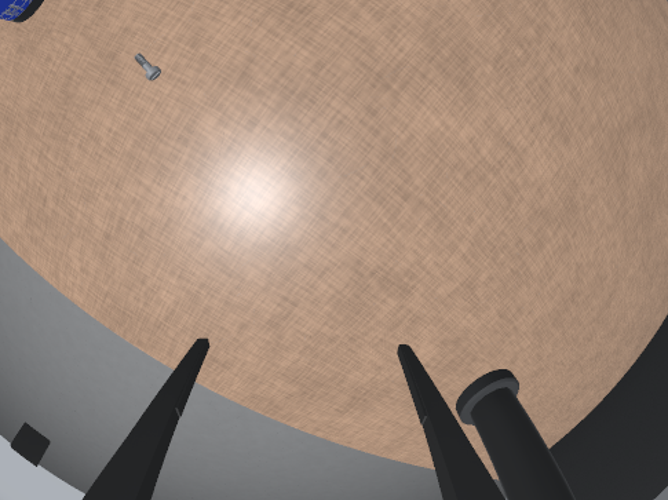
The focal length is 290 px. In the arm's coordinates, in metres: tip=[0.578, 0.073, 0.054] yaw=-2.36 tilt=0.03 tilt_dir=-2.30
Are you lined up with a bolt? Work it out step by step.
Bolt: pixel (146, 65)
Where the gripper would land: (301, 234)
Error right in the image ≈ -0.114 m
Error up in the image ≈ 0.133 m
Image right, in the arm's axes = (cos(yaw), sin(yaw)) = (cos(-2.36), sin(-2.36)) = (-0.710, -0.704)
Image up, in the arm's axes = (-sin(yaw), cos(yaw)) = (0.704, -0.710)
Move = error right × image right + error up × image up = -0.114 × (-0.710, -0.704) + 0.133 × (0.704, -0.710) = (0.175, -0.014) m
New position = tip + move = (0.578, 0.073) + (0.175, -0.014) = (0.753, 0.059) m
Distance to move = √(0.175² + (-0.014)²) = 0.176 m
Lined up (within 0.02 m)? 0.176 ≥ 0.02, so no
